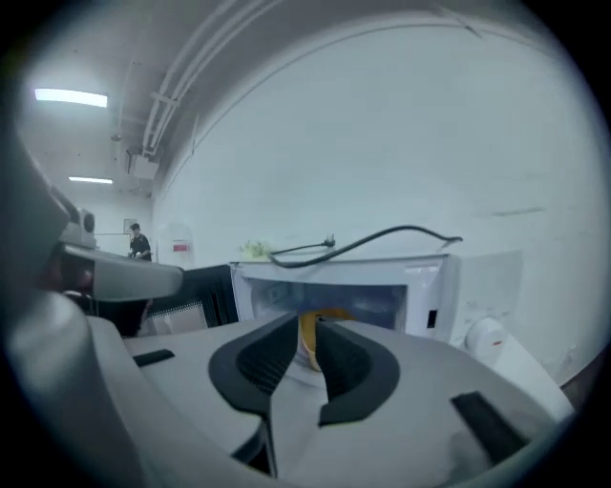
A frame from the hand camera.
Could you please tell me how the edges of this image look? Dark and rounded, with fisheye distortion
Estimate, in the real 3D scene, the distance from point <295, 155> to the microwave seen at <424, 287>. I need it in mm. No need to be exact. 645
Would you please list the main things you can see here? Gripper, open microwave, black cable, person, ceiling lights, pipes
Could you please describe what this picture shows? A robot gripper with black fingers is in front of an open white microwave with a black cable lying on top, in a white-walled room with a person in the background.
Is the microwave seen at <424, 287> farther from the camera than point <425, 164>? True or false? false
